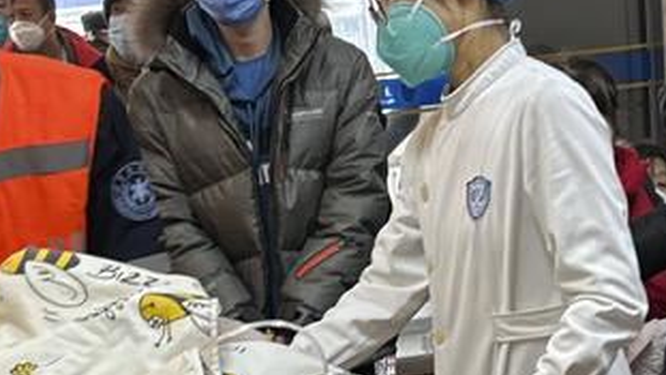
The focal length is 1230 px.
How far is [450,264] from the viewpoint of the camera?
2139 millimetres

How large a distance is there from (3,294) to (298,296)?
875mm

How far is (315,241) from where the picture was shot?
2580 mm

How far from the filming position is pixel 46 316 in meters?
1.71

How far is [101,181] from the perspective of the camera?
217cm

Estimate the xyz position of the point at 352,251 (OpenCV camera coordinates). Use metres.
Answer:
(0.04, 0.13, 2.54)

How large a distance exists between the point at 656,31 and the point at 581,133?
5.34m

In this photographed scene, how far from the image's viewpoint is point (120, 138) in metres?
2.21

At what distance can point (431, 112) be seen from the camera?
2.32m

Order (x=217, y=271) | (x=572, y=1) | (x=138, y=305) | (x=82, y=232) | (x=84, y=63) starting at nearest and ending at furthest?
(x=138, y=305), (x=82, y=232), (x=217, y=271), (x=84, y=63), (x=572, y=1)

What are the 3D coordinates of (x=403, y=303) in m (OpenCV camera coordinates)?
(0.13, 0.22, 2.28)

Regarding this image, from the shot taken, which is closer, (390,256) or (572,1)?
(390,256)

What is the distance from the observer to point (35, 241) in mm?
2086

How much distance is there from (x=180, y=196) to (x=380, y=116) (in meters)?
0.48

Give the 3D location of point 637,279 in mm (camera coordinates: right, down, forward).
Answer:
(474, 144, 1907)

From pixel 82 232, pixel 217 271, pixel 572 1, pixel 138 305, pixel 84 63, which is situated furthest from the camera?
pixel 572 1

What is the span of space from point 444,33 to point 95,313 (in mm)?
830

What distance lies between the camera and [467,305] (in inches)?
83.0

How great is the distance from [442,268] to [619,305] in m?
0.39

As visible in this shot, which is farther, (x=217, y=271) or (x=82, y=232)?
(x=217, y=271)

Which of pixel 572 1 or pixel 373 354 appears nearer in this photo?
pixel 373 354

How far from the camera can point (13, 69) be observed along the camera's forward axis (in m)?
2.18

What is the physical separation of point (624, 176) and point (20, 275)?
1.64 metres
